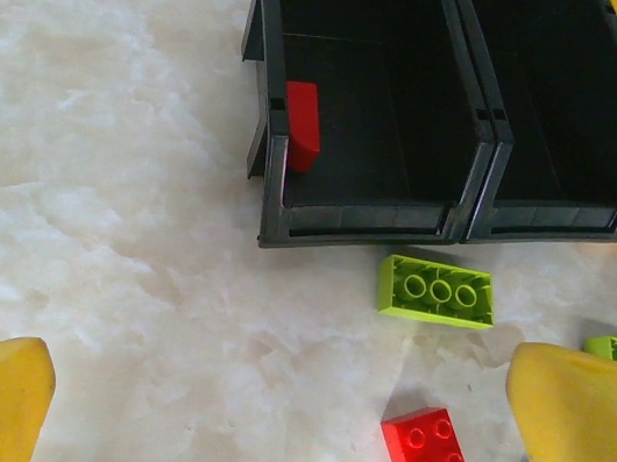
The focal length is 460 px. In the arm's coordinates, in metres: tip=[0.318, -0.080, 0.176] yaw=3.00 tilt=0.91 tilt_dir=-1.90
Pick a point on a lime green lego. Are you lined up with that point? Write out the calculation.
Lime green lego: pixel (425, 291)
Going straight down, the gripper lands at: (205, 389)
Gap right in the picture ≈ 0.119 m
Gap up in the picture ≈ 0.053 m
Picture right, in the arm's axes = (cos(yaw), sin(yaw)) = (cos(3.00), sin(3.00)) = (-0.990, 0.141)
Picture up, in the arm's axes = (-sin(yaw), cos(yaw)) = (-0.141, -0.990)
Move = gap right × picture right + gap up × picture up = 0.119 × (-0.990, 0.141) + 0.053 × (-0.141, -0.990) = (-0.125, -0.036) m
New position = tip + move = (0.318, -0.080) + (-0.125, -0.036) = (0.193, -0.116) m
Length of the move = √((-0.125)² + (-0.036)²) = 0.130 m
Lined up (within 0.02 m)? 0.130 ≥ 0.02, so no
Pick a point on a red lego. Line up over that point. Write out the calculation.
Red lego: pixel (300, 93)
Going straight down, the gripper lands at: (205, 389)
Gap right in the picture ≈ 0.042 m
Gap up in the picture ≈ 0.167 m
Picture right, in the arm's axes = (cos(yaw), sin(yaw)) = (cos(3.00), sin(3.00)) = (-0.990, 0.141)
Picture up, in the arm's axes = (-sin(yaw), cos(yaw)) = (-0.141, -0.990)
Move = gap right × picture right + gap up × picture up = 0.042 × (-0.990, 0.141) + 0.167 × (-0.141, -0.990) = (-0.065, -0.159) m
New position = tip + move = (0.318, -0.080) + (-0.065, -0.159) = (0.253, -0.239) m
Length of the move = √((-0.065)² + (-0.159)²) = 0.172 m
Lined up before moving (within 0.02 m)? 0.172 ≥ 0.02, so no
